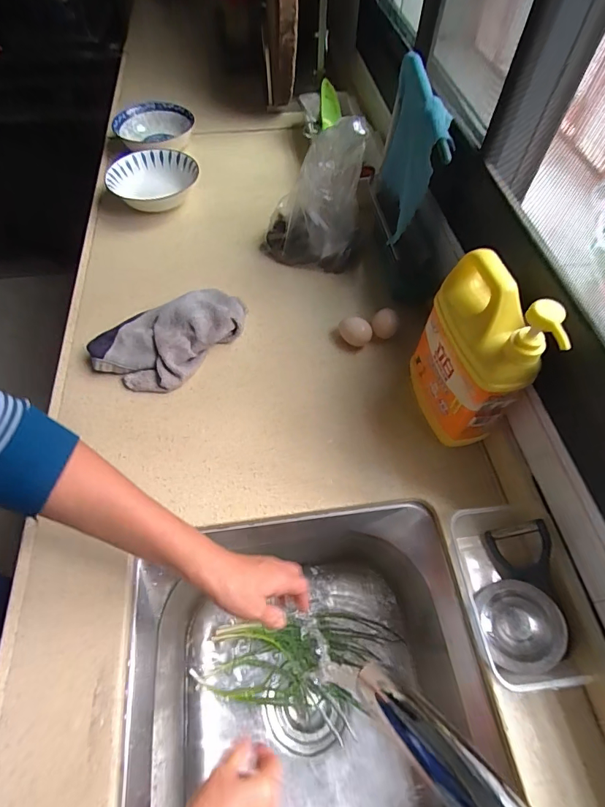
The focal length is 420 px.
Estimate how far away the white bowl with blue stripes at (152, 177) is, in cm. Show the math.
Edges: (104, 177), (199, 177)
Physical span ≈ 18.8 cm
Span in the image = 199 - 104 = 95 px
Distance = focal length * physical span / span in the image = 420 * 18.8 / 95 = 83.1 cm
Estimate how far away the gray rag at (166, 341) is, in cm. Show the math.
Edges: (96, 372), (237, 297)
Physical span ≈ 24.5 cm
Span in the image = sqrt((237 - 96)^2 + (372 - 297)^2) = 160 px
Distance = focal length * physical span / span in the image = 420 * 24.5 / 160 = 64.3 cm
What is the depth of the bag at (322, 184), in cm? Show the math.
Edges: (356, 116), (300, 266)
Physical span ≈ 26.4 cm
Span in the image = sqrt((356 - 300)^2 + (266 - 116)^2) = 160 px
Distance = focal length * physical span / span in the image = 420 * 26.4 / 160 = 69.3 cm
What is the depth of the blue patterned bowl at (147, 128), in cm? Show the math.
Edges: (111, 126), (194, 124)
Physical span ≈ 18.6 cm
Span in the image = sqrt((194 - 111)^2 + (126 - 124)^2) = 83 px
Distance = focal length * physical span / span in the image = 420 * 18.6 / 83 = 94.1 cm
